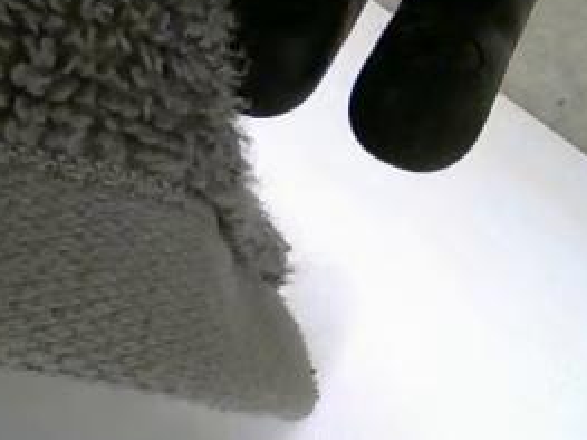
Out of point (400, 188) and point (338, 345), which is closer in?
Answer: Point (338, 345)
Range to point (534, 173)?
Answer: 555 millimetres
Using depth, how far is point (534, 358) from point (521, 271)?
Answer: 59 millimetres
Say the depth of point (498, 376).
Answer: 394 millimetres
